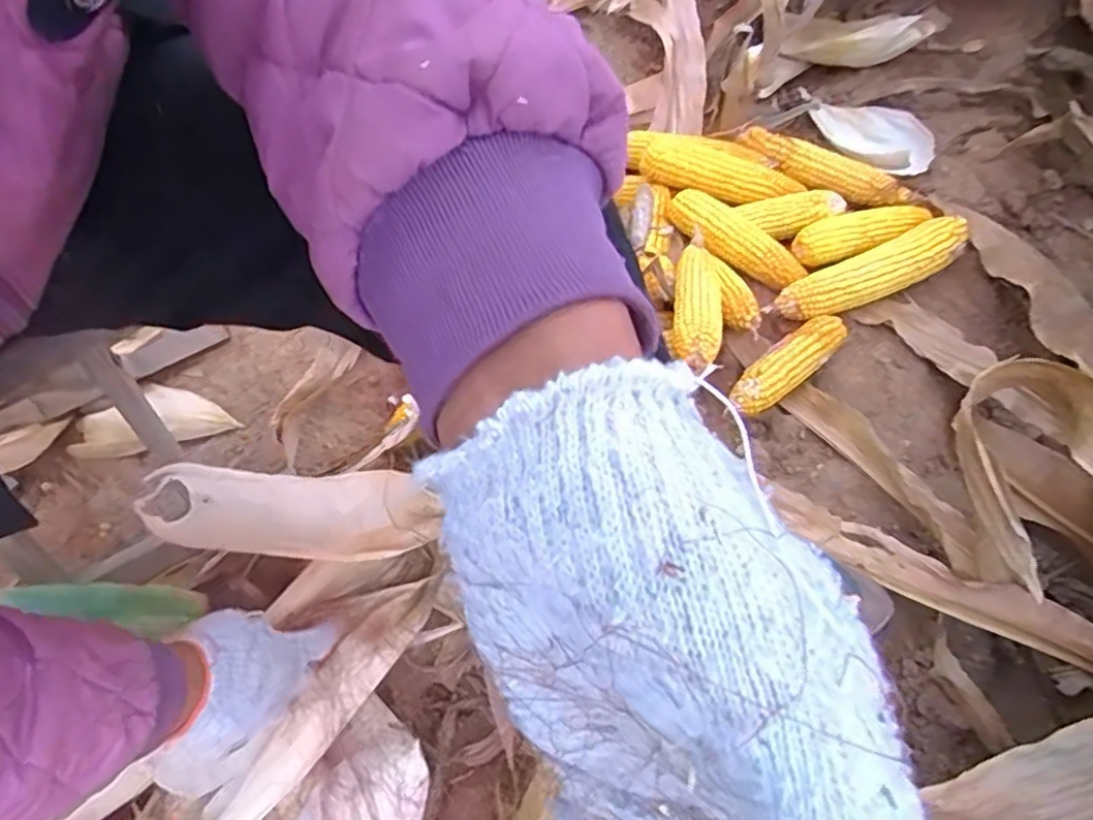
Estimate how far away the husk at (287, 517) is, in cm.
56.5
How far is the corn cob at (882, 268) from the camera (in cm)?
69.4
